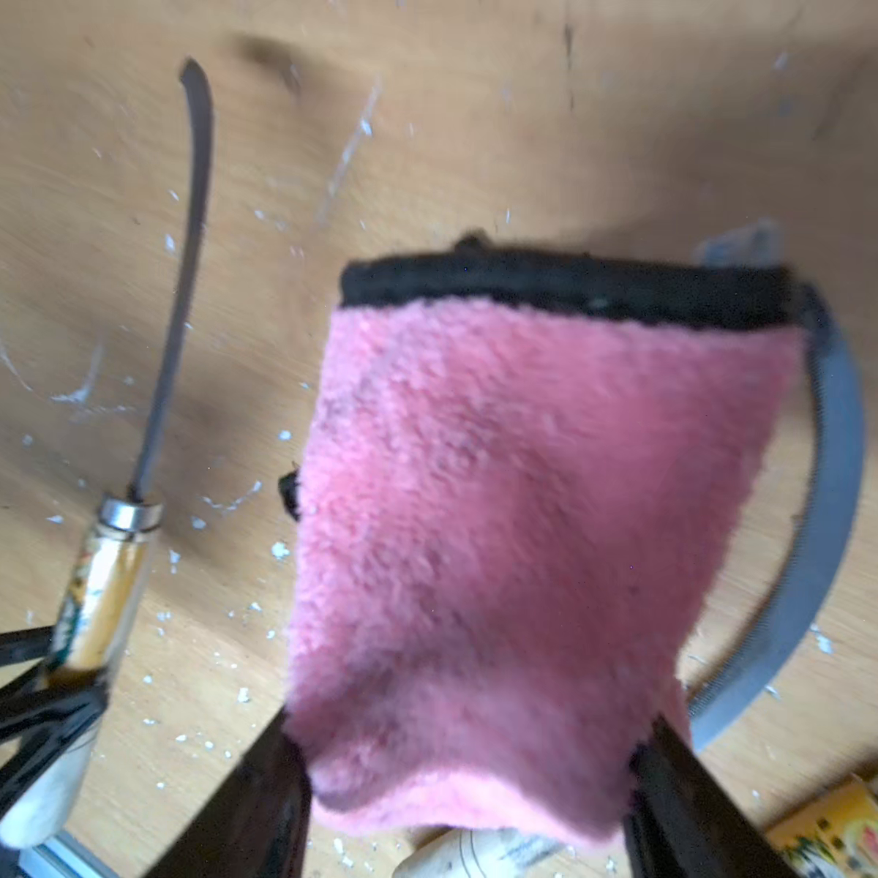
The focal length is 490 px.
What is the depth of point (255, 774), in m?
0.071
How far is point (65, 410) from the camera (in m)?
0.277
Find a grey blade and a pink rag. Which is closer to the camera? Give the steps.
Grey blade: at (786, 617), depth ≈ 17.2 cm
Pink rag: at (527, 470), depth ≈ 7.5 cm
Depths: 7.5 < 17.2
Closer to the camera: pink rag
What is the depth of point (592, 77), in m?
0.178
